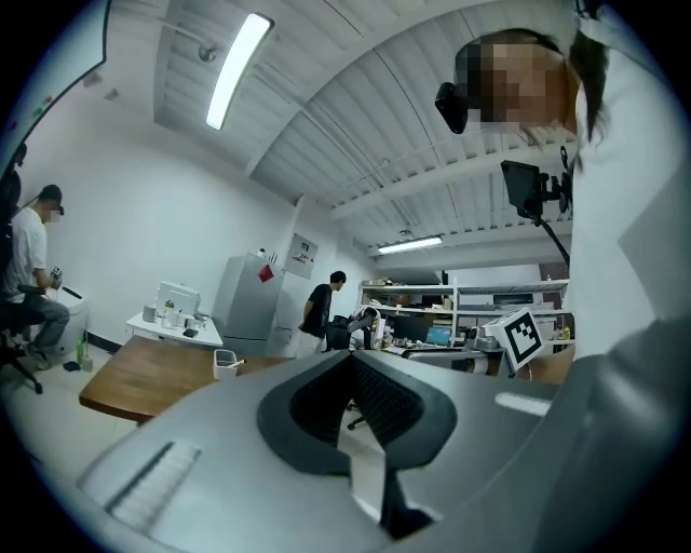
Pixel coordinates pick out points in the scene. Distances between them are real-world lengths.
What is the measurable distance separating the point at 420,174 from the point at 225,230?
8.544 feet

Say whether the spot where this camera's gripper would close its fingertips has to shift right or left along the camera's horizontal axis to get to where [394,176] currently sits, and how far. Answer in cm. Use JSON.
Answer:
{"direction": "right", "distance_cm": 62.5}

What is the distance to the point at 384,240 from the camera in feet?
12.217

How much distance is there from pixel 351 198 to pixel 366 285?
1932 millimetres

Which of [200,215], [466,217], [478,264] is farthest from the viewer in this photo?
[478,264]

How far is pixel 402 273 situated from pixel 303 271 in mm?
2790

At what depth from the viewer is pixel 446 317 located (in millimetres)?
2522

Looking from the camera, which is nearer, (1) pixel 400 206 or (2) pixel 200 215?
(2) pixel 200 215

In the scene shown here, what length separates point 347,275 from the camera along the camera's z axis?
11.582 feet

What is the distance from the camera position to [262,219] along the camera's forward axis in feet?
7.166

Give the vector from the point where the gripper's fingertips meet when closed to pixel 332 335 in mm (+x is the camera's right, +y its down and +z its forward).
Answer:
(-242, 878, 2245)

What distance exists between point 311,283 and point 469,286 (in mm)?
2630

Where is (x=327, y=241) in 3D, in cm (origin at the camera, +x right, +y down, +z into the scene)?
(-35.6, -58.0, 286.5)

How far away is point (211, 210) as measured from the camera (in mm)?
1639

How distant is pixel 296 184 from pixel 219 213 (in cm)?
124.9

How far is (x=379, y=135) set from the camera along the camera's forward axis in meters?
1.420

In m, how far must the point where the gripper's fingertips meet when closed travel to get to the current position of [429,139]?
2.102

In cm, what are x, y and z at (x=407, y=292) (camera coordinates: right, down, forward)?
(129.1, 39.8, 337.0)

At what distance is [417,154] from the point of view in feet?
5.118

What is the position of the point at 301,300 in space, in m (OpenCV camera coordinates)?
(-0.693, 0.411, 2.391)

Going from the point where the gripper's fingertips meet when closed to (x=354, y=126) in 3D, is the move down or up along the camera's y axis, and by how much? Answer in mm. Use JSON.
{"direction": "up", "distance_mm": 1626}

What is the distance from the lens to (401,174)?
1890 millimetres

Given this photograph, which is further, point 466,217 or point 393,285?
point 393,285

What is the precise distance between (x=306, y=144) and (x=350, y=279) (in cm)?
266.5

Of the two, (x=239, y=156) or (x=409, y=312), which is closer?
(x=239, y=156)

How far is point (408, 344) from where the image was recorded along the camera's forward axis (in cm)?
226.8

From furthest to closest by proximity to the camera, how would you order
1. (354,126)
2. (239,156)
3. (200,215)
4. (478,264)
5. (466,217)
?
(478,264)
(466,217)
(239,156)
(200,215)
(354,126)
